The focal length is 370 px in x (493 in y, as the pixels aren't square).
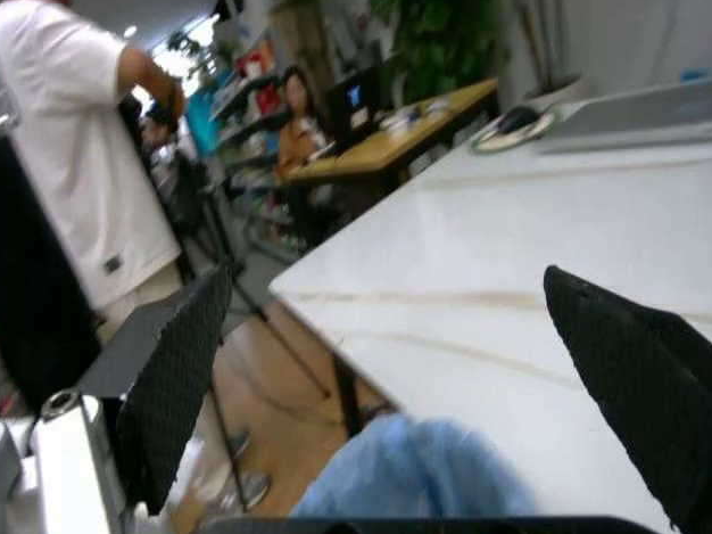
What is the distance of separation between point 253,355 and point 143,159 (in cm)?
153.3

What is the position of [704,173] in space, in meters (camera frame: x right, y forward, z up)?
(0.449, 0.479, 0.090)

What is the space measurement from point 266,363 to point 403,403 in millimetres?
2095

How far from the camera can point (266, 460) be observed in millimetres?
1682

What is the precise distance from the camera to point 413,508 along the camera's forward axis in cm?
26.9

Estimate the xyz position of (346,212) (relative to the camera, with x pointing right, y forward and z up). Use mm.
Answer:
(-70, 2478, 274)

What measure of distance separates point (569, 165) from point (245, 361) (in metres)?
2.252

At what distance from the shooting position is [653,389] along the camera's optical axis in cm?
8.1

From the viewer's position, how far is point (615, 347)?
0.091 m

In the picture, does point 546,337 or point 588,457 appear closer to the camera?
point 588,457

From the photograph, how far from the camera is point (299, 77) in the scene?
8.798 feet

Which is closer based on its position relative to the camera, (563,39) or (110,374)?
(110,374)

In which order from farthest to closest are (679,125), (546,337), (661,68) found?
(661,68)
(679,125)
(546,337)

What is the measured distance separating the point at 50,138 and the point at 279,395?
1.379 m

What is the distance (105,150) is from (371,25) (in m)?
2.707

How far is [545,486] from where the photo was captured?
0.273 metres

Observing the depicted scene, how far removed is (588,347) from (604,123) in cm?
74.4

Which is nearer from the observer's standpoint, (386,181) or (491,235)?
(491,235)

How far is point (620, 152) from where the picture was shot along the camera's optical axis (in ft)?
2.042

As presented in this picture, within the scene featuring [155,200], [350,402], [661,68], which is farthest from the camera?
[661,68]

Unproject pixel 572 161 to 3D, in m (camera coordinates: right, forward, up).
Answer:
(0.392, 0.672, 0.144)

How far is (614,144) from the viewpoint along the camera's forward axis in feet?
2.075

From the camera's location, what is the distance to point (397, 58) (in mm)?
2837
